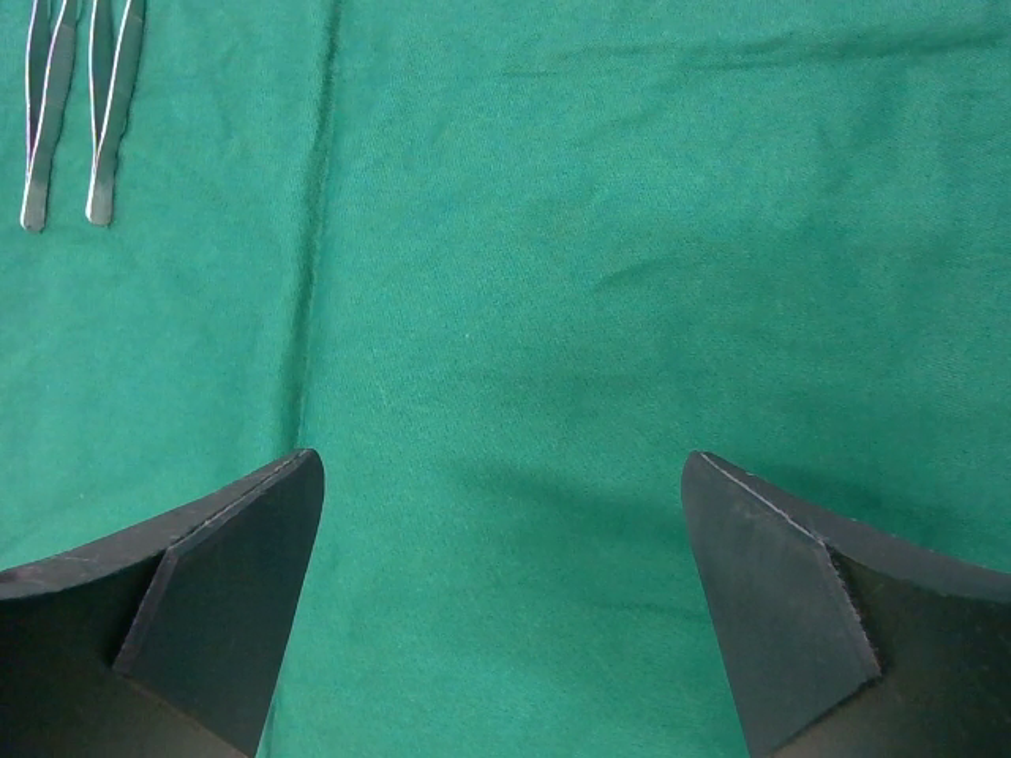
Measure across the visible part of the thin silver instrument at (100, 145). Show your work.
Actual span ≈ 8.2 cm
Opposite edges: (90, 220), (115, 39)
Span in pixels = √((115 − 90)² + (220 − 39)²) = 183 px
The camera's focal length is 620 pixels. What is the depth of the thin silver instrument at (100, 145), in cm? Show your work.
Depth = focal length × actual span ÷ span in pixels = 620 × 8.2 ÷ 183 = 27.8 cm
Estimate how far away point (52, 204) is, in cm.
28.5
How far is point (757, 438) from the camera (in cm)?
19.9
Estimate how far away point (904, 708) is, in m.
0.065
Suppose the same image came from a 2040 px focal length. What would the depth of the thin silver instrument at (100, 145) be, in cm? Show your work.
Depth = focal length × actual span ÷ span in pixels = 2040 × 8.2 ÷ 183 = 91.4 cm
